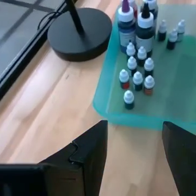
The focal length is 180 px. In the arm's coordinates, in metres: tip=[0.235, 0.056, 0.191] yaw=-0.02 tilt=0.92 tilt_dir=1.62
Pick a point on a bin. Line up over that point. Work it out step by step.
Bin: pixel (189, 76)
Where the gripper would land: (140, 179)
Gap right in the picture ≈ 0.109 m
Gap up in the picture ≈ 0.186 m
Picture right, in the arm's axes = (cos(yaw), sin(yaw)) = (cos(-0.02), sin(-0.02)) = (1.000, -0.020)
Picture up, in the arm's axes = (-sin(yaw), cos(yaw)) = (0.020, 1.000)
Move = gap right × picture right + gap up × picture up = 0.109 × (1.000, -0.020) + 0.186 × (0.020, 1.000) = (0.113, 0.184) m
Goal = tip + move = (0.235, 0.056) + (0.113, 0.184) = (0.348, 0.240) m
Distance to move = √(0.113² + 0.184²) = 0.216 m
Lined up before moving (within 0.02 m)? 0.216 ≥ 0.02, so no
